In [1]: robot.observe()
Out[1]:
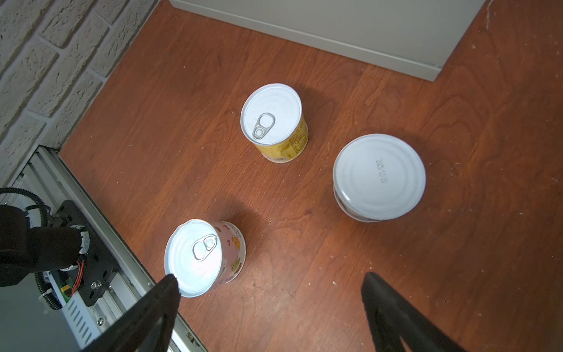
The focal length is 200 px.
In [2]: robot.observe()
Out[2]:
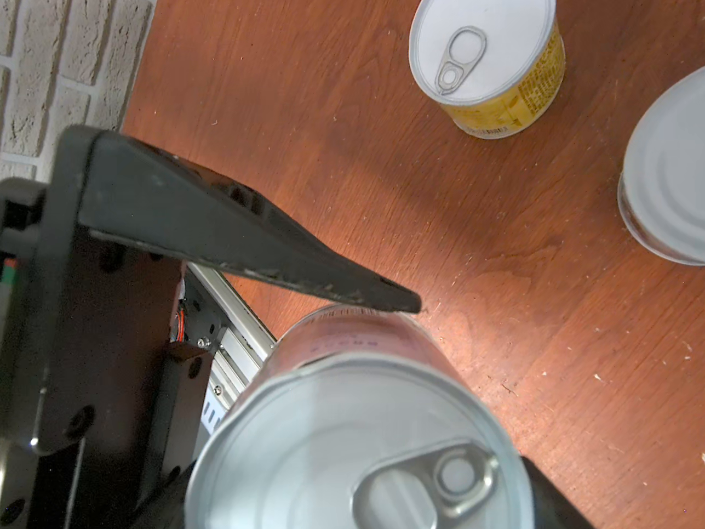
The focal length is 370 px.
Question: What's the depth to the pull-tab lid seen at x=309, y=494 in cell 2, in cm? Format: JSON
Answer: {"estimate_cm": 7.9}

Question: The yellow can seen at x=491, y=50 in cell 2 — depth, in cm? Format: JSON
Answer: {"estimate_cm": 19.0}

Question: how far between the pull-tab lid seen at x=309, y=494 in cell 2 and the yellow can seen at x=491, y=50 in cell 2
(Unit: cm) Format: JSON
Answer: {"estimate_cm": 20.2}

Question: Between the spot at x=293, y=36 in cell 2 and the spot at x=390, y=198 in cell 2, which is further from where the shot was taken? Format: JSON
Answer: {"estimate": "spot at x=293, y=36 in cell 2"}

